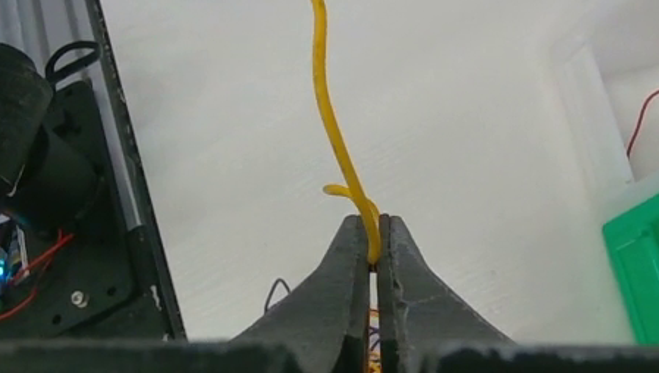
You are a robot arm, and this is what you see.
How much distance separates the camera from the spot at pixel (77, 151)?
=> It's about 44.6cm away.
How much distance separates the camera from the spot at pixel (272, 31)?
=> It's about 49.7cm away.
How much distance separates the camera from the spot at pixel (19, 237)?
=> It's about 47.3cm away.
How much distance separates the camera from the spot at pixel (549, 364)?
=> It's about 3.3cm away.
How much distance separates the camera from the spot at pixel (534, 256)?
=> It's about 36.4cm away.
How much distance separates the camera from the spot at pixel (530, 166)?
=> It's about 38.7cm away.
